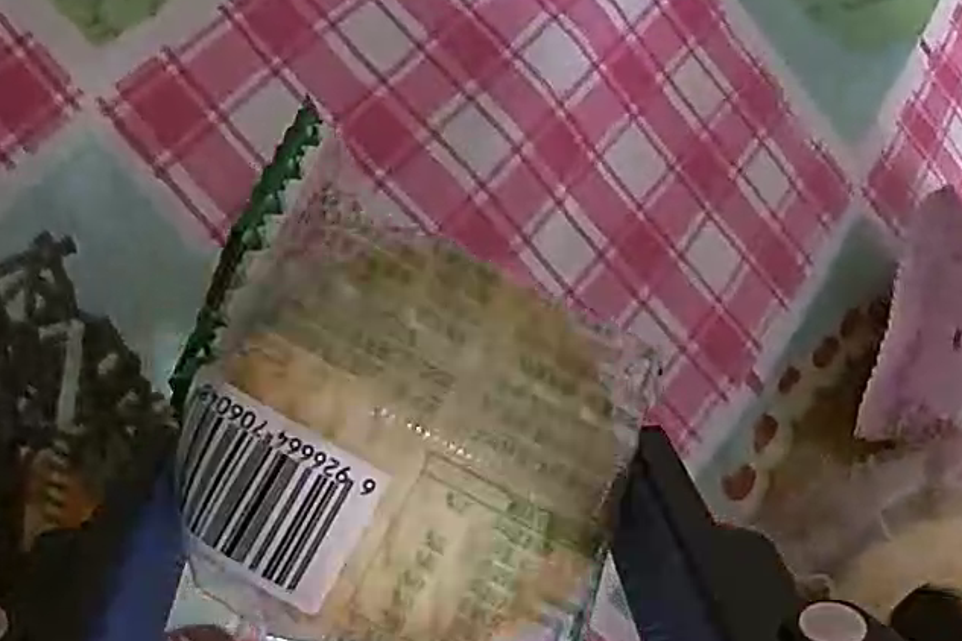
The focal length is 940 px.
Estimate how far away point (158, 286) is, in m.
0.148
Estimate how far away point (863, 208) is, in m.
0.211
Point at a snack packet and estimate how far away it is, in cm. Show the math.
Pixel: (408, 438)
Edge pixels: (195, 334), (615, 500)
Size in pixels = √((615 − 195)² + (500 − 334)²) = 452 px
Actual size ≈ 5.4 cm
Distance from the camera = focal length × actual size / size in pixels = 940 × 5.4 / 452 = 11.2 cm
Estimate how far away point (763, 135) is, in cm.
20.3
